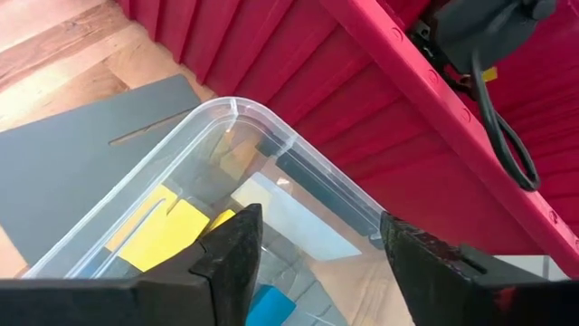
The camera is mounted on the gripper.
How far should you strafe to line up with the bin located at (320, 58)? 1.0 centimetres to the right or so.
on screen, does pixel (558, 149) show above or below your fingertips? In the picture, pixel (558, 149) is above the fingertips.
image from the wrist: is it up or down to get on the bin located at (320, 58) Up, as the camera sees it.
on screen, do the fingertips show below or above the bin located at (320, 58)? The fingertips appear below the bin located at (320, 58) in the 2D image.
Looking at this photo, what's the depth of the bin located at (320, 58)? Approximately 20.8 centimetres.
